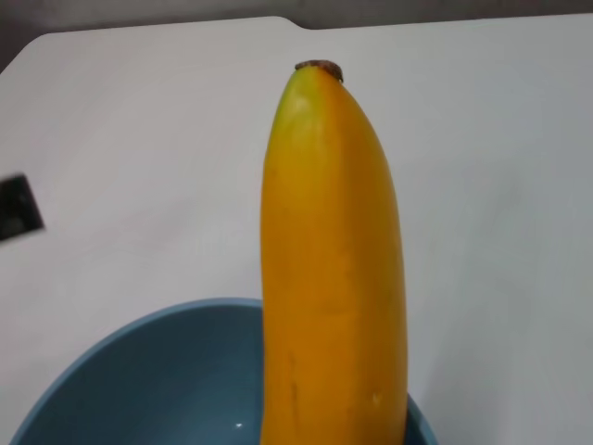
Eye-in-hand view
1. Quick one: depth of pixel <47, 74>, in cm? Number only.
60.5
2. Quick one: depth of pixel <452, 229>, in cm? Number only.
32.3
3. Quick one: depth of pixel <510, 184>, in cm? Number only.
32.8
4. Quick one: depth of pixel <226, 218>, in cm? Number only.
36.9
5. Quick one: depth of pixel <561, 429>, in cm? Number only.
24.5
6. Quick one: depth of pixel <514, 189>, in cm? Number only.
32.4
